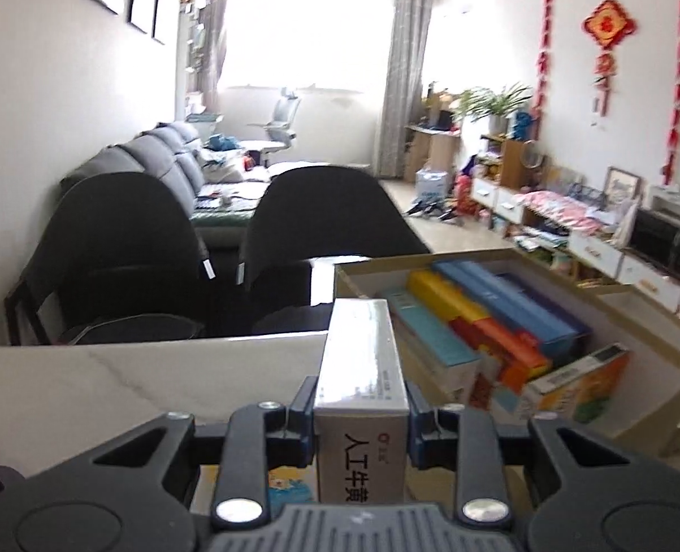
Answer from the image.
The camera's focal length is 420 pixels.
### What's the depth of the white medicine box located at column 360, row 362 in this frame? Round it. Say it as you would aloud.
Fifteen centimetres.

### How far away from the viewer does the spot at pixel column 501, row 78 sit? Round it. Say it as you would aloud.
Three hundred thirty-seven centimetres.

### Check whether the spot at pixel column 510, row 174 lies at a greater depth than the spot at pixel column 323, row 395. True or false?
True.

